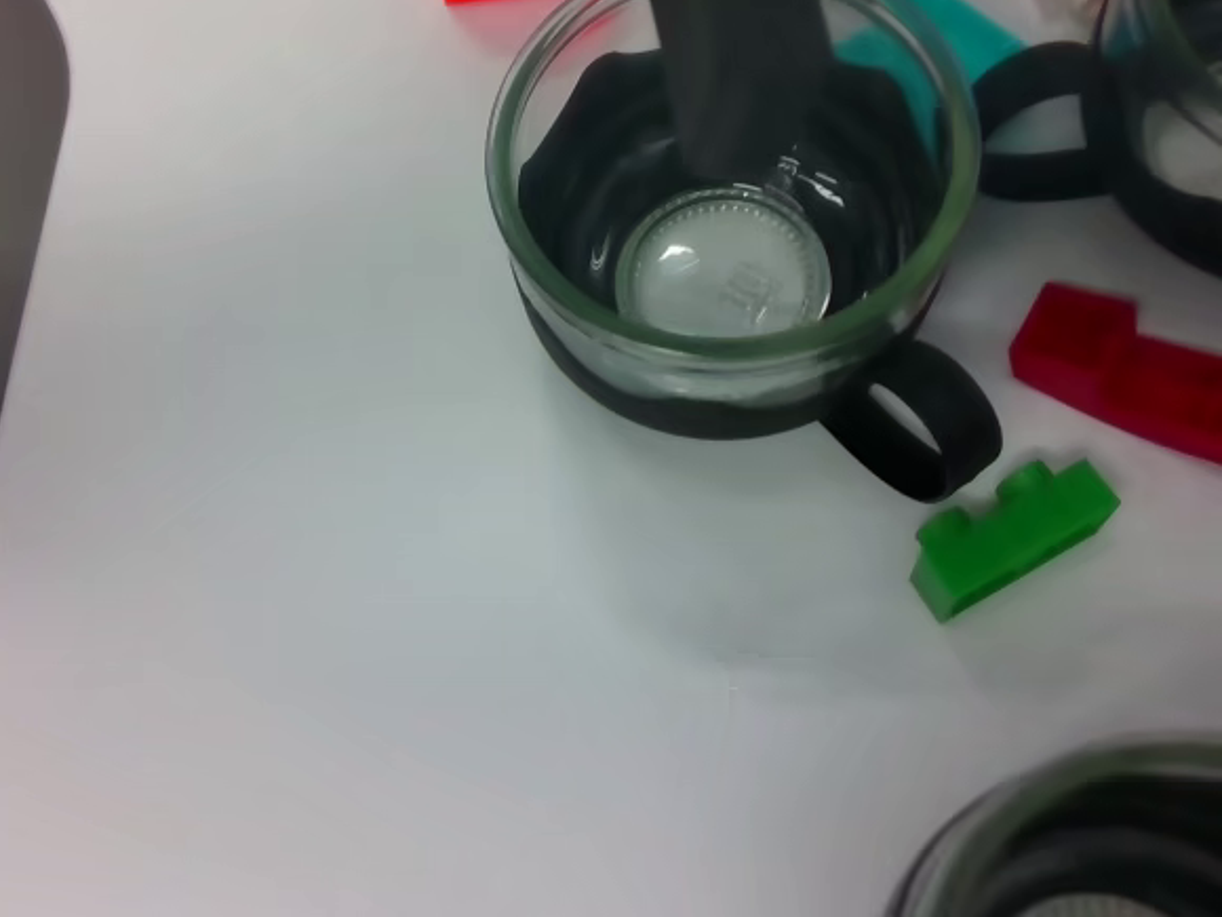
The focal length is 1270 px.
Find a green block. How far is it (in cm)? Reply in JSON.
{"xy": [1016, 536], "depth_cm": 20.7}
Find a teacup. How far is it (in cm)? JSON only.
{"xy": [732, 264], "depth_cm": 24.3}
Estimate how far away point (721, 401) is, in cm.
19.8
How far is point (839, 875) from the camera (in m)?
0.202
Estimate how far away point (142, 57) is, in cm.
27.7
